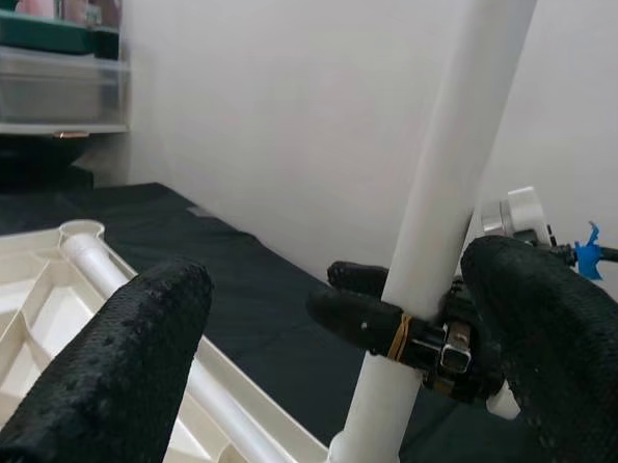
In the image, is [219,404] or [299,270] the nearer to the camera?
[219,404]

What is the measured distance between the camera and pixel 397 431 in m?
0.259

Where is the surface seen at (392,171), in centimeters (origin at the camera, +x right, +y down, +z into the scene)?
(11.8, -8.5, 60.1)

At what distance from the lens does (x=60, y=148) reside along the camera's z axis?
90.5 centimetres

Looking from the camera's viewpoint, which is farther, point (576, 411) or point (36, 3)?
point (36, 3)

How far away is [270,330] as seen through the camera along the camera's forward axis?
52.8 centimetres

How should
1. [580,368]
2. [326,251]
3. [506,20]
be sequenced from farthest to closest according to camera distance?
[326,251], [506,20], [580,368]

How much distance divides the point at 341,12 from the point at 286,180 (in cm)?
27.2

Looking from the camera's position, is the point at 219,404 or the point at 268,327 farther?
the point at 268,327

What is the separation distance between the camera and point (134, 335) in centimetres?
6.6

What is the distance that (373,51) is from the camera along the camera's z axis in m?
0.573

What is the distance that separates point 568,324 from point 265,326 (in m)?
0.487

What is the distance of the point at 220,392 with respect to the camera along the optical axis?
14.01 inches

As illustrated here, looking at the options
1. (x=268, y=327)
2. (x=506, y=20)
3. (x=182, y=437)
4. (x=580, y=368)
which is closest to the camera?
(x=580, y=368)

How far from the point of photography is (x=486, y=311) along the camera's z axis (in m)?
0.092

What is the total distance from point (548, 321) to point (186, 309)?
0.219ft

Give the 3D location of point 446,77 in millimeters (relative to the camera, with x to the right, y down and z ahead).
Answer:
(69, -77, 210)

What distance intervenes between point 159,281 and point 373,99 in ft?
1.833

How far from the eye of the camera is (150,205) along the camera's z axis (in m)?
0.874

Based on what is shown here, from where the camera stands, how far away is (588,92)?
42.8cm

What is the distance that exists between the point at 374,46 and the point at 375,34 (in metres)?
0.014

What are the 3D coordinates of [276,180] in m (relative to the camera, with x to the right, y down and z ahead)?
(-0.056, -0.090, 0.738)

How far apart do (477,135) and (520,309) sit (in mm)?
150
